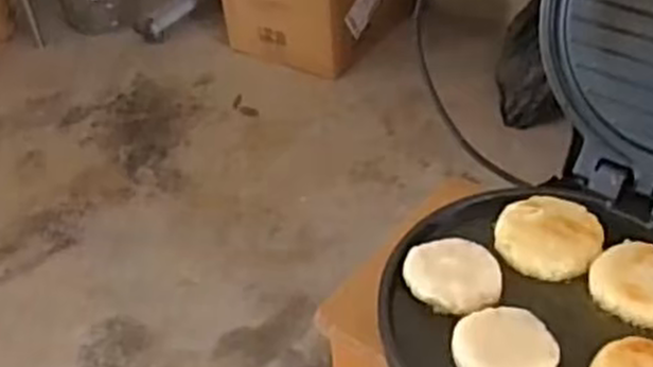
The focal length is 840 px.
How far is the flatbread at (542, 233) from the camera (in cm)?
66.0
